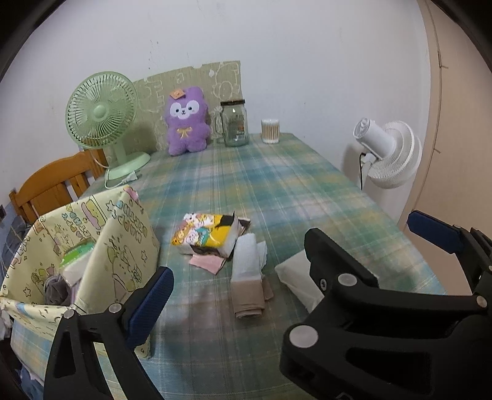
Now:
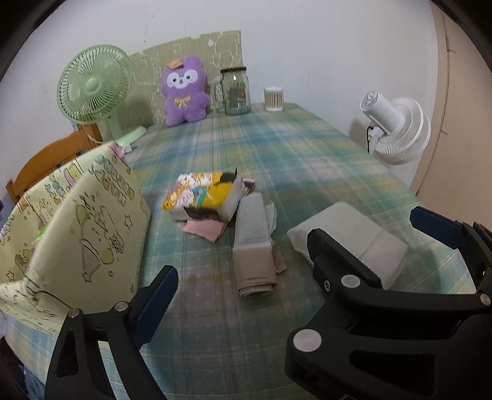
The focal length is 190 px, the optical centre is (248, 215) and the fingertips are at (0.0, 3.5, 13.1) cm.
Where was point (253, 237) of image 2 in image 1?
[247, 271]
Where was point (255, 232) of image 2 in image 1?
[248, 267]
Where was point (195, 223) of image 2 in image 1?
[199, 257]
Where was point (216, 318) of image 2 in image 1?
[217, 334]
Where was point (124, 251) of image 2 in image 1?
[141, 280]
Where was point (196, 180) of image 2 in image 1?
[199, 220]
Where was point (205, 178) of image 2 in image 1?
[208, 219]
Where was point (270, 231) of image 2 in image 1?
[260, 266]
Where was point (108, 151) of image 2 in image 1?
[125, 195]
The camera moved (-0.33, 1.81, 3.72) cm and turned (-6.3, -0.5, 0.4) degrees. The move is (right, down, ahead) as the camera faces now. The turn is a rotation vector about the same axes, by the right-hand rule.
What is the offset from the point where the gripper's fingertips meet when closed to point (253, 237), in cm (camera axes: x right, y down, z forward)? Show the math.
In image 1: (247, 271)
Lens distortion: too large to triangulate
Depth ≈ 15.2 cm
Right of the camera = (x - centre x) · depth / focal length = (253 - 248) · 15.2 / 190 = 0.4 cm
Down from the camera = (y - centre y) · depth / focal length = (237 - 215) · 15.2 / 190 = 1.8 cm
Offset = (right, down, depth) - fingertips = (0.4, 1.8, 15.2) - (0.0, 3.5, 13.1) = (0.4, -1.7, 2.1) cm
Would closing now pinch that exact spot? no
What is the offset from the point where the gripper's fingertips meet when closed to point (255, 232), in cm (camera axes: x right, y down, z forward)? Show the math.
In image 1: (248, 267)
Lens distortion: too large to triangulate
Depth ≈ 15.5 cm
Right of the camera = (x - centre x) · depth / focal length = (255 - 248) · 15.5 / 190 = 0.6 cm
Down from the camera = (y - centre y) · depth / focal length = (232 - 215) · 15.5 / 190 = 1.4 cm
Offset = (right, down, depth) - fingertips = (0.6, 1.4, 15.5) - (0.0, 3.5, 13.1) = (0.6, -2.1, 2.4) cm
Would closing now pinch that exact spot? no
